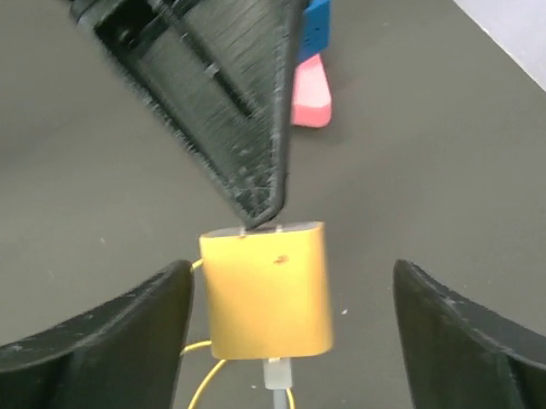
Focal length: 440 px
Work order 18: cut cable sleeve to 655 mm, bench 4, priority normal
Find the distance between the point near 267,289 and the camera.
=> 0.142 metres.
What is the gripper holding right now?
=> Nothing, it looks open
Depth to point 181,318, please.
=> 0.136 metres.
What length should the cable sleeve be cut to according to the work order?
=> 655 mm
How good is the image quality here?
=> The picture is evenly lit but somewhat soft and low in detail.
Please compare point 23,21 and point 194,136 and say which is nearer to the camera.
=> Point 194,136.
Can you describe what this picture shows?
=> A yellow block-like object with a pale connector and thin yellow wire lies on a grey surface, with a dark hollow piece and some blue and pink objects above it and two dark gripper fingers at the lower edges.
Estimate the distance between the camera and the blue block near 315,18.
=> 0.457 metres.
